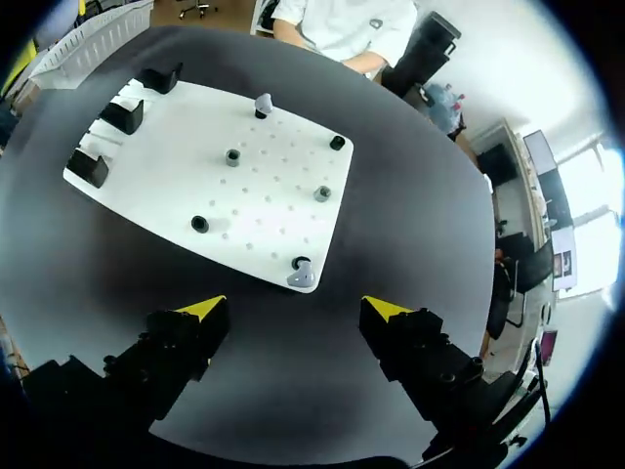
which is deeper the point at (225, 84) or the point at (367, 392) The point at (225, 84).
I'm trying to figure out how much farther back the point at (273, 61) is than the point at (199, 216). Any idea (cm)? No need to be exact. 9 cm.
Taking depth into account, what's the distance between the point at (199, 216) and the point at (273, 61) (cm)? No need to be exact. 24 cm.
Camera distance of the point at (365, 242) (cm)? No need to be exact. 19 cm.
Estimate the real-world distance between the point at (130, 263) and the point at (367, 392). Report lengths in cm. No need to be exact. 25 cm.
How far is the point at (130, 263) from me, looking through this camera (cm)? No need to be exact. 12 cm.
